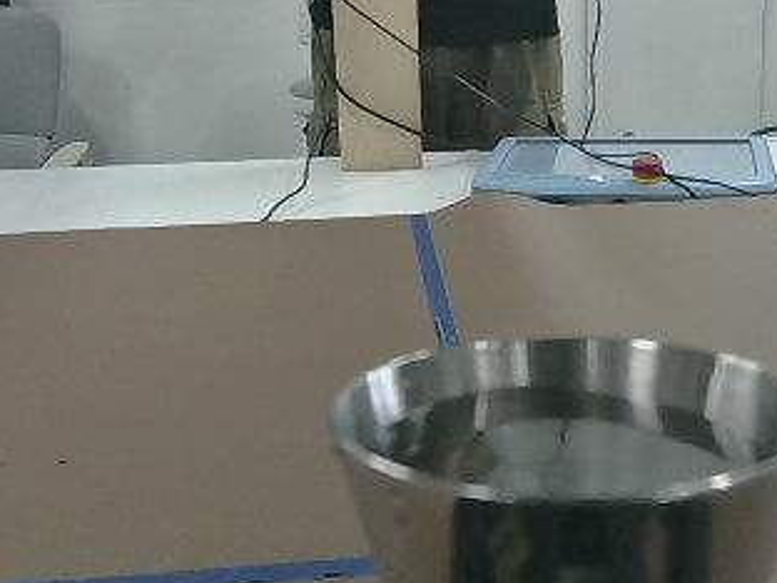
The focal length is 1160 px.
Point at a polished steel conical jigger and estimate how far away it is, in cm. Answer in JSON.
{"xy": [576, 502], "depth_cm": 17.4}
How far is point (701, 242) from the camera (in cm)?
65.5
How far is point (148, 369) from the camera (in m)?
0.49
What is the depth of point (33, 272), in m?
0.63
